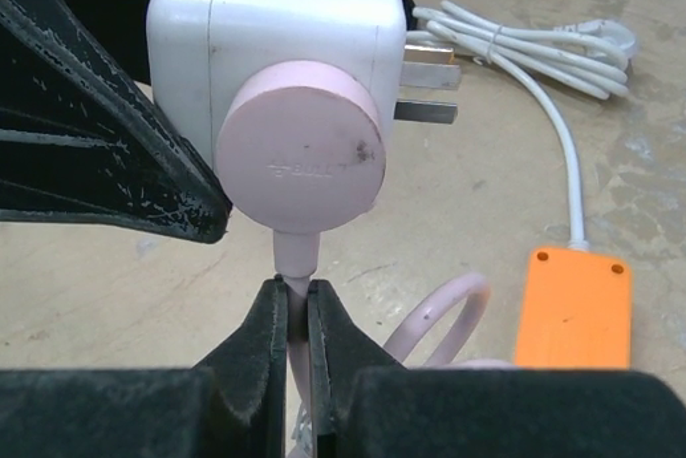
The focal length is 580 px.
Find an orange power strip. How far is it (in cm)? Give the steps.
Position in the image: (572, 336)
Opposite edges: (523, 307), (630, 310)
Size in the image = √((630 − 523)² + (310 − 307)²) = 107 px
True size ≈ 5.0 cm
Distance from the camera = focal length × true size ÷ size in the image = 580 × 5.0 ÷ 107 = 27.1 cm
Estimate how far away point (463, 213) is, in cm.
37.0
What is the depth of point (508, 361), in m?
0.301
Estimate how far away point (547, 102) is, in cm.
41.1
